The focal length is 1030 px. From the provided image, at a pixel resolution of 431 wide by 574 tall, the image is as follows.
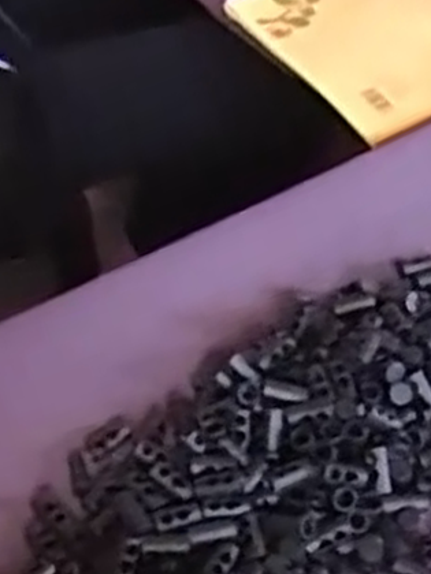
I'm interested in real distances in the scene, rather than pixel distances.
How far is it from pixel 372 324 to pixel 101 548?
15.0cm

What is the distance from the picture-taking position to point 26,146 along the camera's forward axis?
2.563 feet

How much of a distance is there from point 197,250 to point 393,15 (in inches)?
9.84

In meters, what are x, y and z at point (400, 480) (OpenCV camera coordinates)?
(0.073, 0.076, 0.397)

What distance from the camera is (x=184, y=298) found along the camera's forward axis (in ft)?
1.546

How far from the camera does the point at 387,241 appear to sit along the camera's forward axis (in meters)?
0.501

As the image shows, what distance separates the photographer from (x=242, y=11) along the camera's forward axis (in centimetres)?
64.4

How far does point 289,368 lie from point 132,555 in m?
0.106

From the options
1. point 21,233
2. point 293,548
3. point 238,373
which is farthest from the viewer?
point 21,233

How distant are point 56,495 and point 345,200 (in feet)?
0.697

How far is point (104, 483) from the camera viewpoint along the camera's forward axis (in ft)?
1.296

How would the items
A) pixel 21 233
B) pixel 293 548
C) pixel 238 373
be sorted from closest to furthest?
pixel 293 548, pixel 238 373, pixel 21 233

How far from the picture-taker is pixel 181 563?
36.7cm

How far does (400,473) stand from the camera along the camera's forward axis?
39.7 centimetres

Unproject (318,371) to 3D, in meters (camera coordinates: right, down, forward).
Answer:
(0.042, 0.034, 0.418)

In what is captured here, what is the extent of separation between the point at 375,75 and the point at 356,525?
0.321 meters

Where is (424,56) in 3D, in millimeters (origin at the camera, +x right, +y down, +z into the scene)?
(123, -133, 626)

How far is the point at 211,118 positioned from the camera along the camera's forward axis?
81.1 cm

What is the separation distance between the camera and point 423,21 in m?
0.649

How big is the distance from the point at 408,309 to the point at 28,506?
186 mm

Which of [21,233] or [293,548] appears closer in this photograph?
[293,548]

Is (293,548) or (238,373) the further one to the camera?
(238,373)
